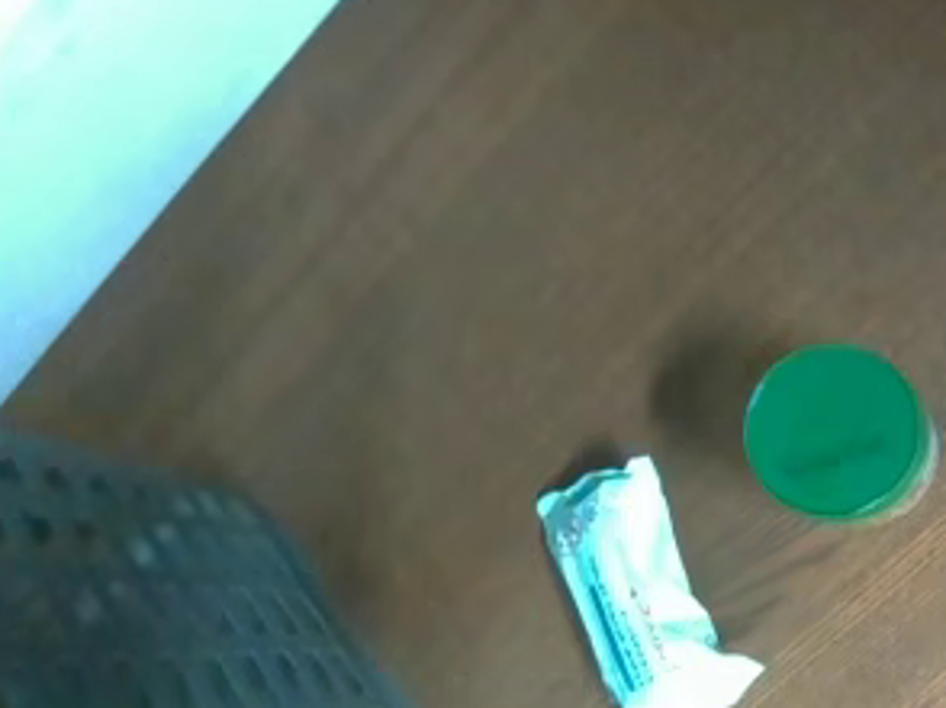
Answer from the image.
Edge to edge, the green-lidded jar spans 2.8 in.
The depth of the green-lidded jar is 15.4 in.
